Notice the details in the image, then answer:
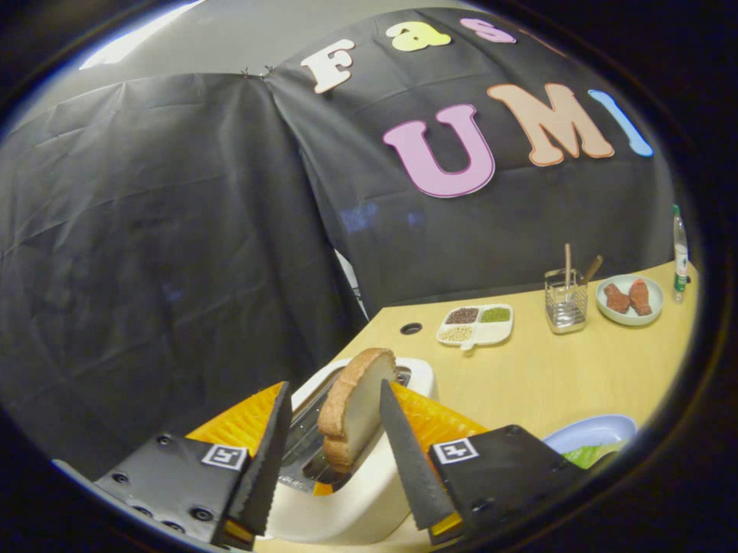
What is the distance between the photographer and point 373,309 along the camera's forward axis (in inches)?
37.17

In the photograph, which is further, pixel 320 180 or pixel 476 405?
pixel 320 180

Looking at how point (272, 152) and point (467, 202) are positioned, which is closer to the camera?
point (467, 202)

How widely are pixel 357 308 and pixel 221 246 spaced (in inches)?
21.83

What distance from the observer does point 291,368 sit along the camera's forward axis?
2.261ft

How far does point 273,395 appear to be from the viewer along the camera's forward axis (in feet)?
0.371

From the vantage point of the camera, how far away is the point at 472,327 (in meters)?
0.499

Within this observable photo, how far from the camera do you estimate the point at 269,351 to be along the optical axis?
2.119 feet

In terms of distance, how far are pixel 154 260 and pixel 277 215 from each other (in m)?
0.424

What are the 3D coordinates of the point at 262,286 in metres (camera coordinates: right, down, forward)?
(-0.302, 0.030, 0.673)

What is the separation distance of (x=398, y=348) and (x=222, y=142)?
34.90 inches

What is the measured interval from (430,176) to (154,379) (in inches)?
39.18

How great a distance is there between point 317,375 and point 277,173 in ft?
2.616

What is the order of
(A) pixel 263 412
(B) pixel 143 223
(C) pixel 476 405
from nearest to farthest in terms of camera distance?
(A) pixel 263 412, (C) pixel 476 405, (B) pixel 143 223

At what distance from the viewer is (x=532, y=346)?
377 millimetres

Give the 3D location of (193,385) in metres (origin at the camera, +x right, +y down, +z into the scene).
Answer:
(-0.425, 0.311, 0.453)

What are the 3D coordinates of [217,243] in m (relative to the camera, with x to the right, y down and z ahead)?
(-0.405, -0.109, 0.587)

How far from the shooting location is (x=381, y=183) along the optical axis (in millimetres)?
786

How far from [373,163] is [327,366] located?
0.753 m

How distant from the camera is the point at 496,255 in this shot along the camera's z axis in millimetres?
697

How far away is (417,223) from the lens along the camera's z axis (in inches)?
30.69

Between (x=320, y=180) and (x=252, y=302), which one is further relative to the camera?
(x=320, y=180)

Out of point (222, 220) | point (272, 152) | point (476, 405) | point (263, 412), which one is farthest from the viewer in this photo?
point (272, 152)
